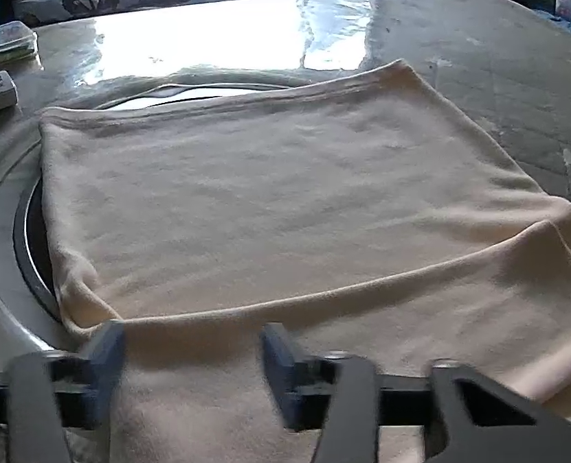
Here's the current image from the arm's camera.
depth of the spot at (96, 233)
In cm, please. Leave out the unit.
Answer:
24.2
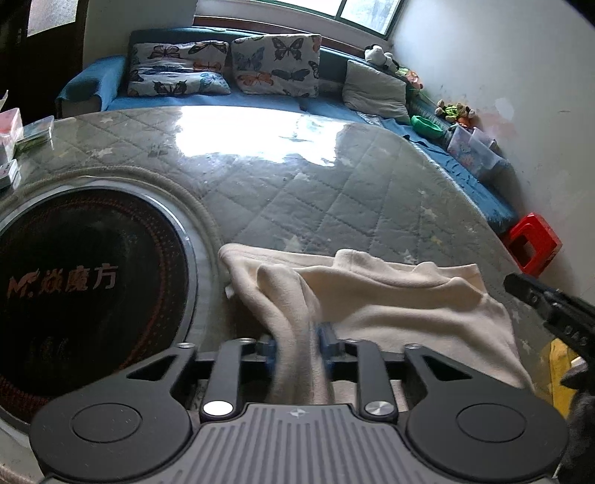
depth of the spot at (304, 283)
In cm, please. Leave out the unit.
Answer:
16.5
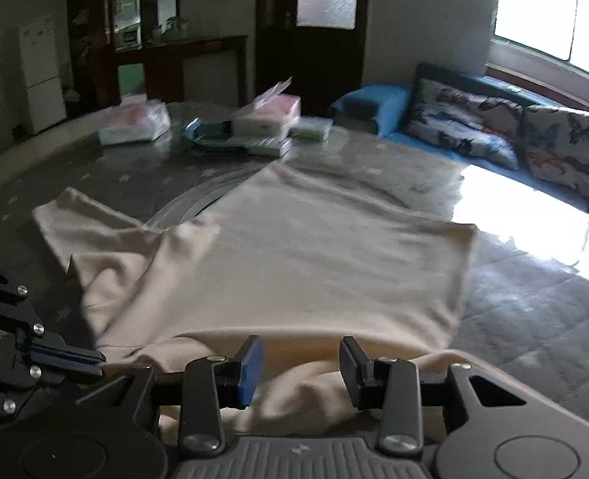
depth of the spot at (384, 7)
In cm, please. Leave out the unit.
Answer:
170.8
